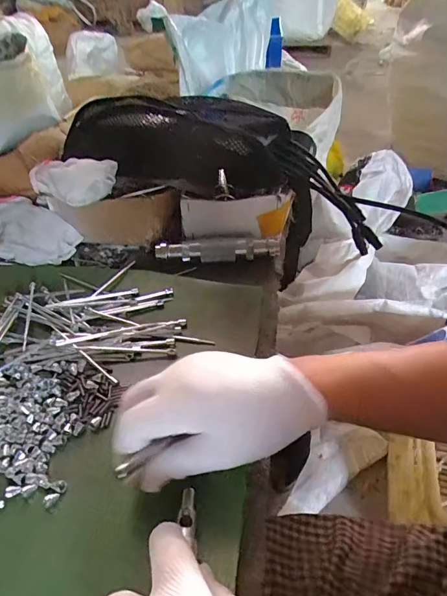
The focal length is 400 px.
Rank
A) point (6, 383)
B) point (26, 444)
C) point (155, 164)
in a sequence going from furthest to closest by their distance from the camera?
point (155, 164) > point (6, 383) > point (26, 444)

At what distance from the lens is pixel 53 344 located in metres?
0.360

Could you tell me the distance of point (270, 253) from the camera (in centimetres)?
46.4

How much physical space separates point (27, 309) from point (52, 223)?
0.112 meters

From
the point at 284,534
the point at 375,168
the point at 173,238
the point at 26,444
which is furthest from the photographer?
the point at 375,168

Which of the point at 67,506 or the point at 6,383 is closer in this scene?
the point at 67,506

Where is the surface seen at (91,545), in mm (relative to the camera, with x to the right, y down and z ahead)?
(-83, 155, 253)

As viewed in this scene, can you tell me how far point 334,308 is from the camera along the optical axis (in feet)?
2.005

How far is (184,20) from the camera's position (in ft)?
2.975

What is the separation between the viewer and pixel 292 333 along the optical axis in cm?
60.4

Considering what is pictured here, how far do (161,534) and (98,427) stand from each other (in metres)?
0.113

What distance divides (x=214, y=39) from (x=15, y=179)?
2.191 feet

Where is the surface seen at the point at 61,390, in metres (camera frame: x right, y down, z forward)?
(-0.134, 0.077, 0.332)

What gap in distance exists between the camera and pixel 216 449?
0.816 feet

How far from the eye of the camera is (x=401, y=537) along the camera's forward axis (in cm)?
38.0

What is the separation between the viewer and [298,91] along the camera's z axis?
0.822m

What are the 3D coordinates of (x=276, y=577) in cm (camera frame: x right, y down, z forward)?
(4.6, 23.9, 34.3)

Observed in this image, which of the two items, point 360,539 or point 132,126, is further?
point 132,126

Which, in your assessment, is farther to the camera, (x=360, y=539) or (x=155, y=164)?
(x=155, y=164)

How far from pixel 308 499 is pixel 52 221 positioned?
67.9 cm

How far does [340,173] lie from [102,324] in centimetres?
141.9

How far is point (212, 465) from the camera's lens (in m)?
0.250

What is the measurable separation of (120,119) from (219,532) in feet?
1.500
